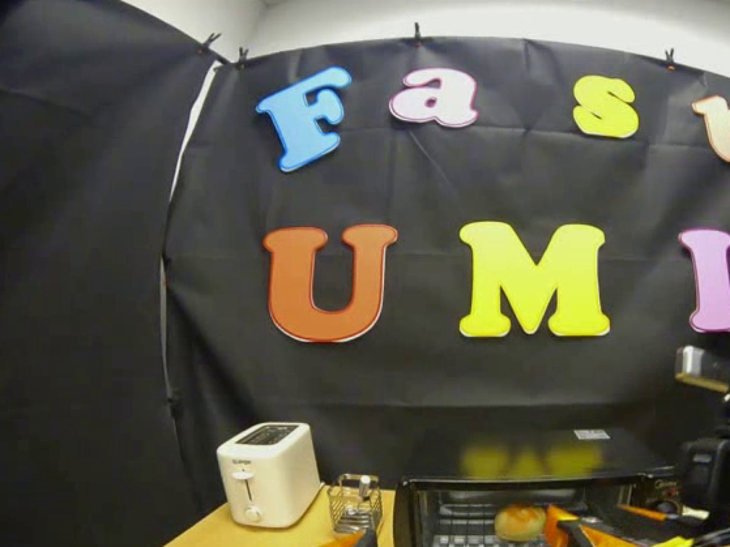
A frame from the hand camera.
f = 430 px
- Let me know how far beyond the round golden bun at (519, 522) the white toaster at (268, 474) sits along the viewing direction. In cm, please.
- 17.3 centimeters
- How far does the camera sit from the black electric oven at (532, 458) (cm)?
- 42.8 centimeters
- How far is point (465, 488) from where the picture was taken (cm)?
- 36.9 centimeters
